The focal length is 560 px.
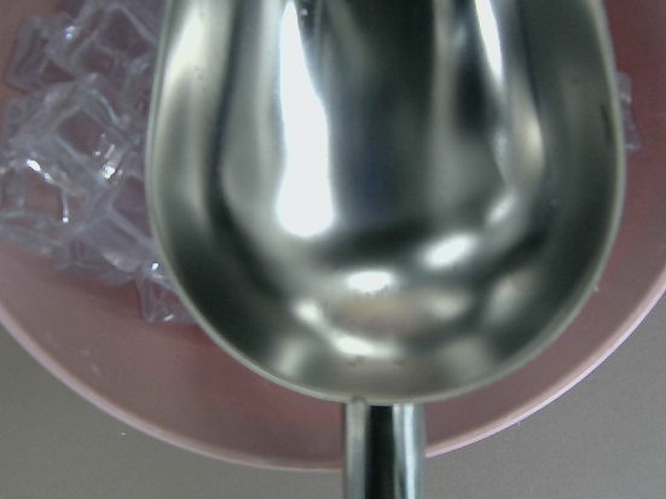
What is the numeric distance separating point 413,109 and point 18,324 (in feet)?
0.38

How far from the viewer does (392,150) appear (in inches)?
5.33

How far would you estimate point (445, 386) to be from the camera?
0.12 metres

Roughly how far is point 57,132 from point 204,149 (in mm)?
54

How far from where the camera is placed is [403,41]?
0.14m

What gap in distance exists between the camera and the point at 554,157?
12.9cm

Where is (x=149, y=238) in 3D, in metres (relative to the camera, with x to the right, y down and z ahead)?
(-0.055, -0.003, 0.166)

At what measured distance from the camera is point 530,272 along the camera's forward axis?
4.98 inches

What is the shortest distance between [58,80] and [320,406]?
0.12 meters

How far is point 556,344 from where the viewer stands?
0.15 m

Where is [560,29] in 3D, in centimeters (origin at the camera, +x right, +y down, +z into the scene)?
(5.3, -5.2, 13.0)

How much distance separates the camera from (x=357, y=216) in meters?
0.14

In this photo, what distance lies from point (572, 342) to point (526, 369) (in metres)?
0.01

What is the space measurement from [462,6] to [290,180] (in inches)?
2.31

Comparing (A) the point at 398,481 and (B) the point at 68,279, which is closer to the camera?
(A) the point at 398,481

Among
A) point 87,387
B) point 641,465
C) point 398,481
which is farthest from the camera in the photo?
point 641,465

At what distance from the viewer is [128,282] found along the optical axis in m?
0.18

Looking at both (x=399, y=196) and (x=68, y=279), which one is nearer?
(x=399, y=196)

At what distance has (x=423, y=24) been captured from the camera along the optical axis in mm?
134

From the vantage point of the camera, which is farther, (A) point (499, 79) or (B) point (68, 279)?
(B) point (68, 279)

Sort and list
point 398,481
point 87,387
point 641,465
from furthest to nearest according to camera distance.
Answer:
point 641,465
point 87,387
point 398,481

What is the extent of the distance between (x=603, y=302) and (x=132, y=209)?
13.1cm

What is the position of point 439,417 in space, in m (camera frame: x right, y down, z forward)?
(0.029, 0.046, 0.155)
